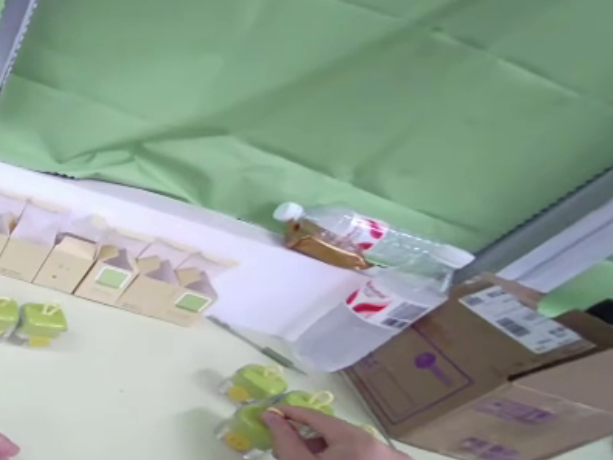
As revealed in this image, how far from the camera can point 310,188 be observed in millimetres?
757

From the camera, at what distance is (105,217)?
1.786 ft

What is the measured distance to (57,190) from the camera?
0.51 m

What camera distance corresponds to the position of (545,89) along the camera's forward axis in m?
0.75

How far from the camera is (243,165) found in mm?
705

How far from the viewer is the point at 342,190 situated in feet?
2.54

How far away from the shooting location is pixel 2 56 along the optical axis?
491 millimetres

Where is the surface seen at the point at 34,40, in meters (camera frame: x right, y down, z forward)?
(-0.261, -0.282, 0.511)

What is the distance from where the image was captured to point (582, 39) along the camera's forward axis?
709 mm

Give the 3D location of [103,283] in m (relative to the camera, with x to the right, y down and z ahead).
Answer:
(-0.202, 0.074, 0.549)

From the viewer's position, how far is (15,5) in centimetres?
45.0

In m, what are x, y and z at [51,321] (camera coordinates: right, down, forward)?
(-0.203, 0.104, 0.409)
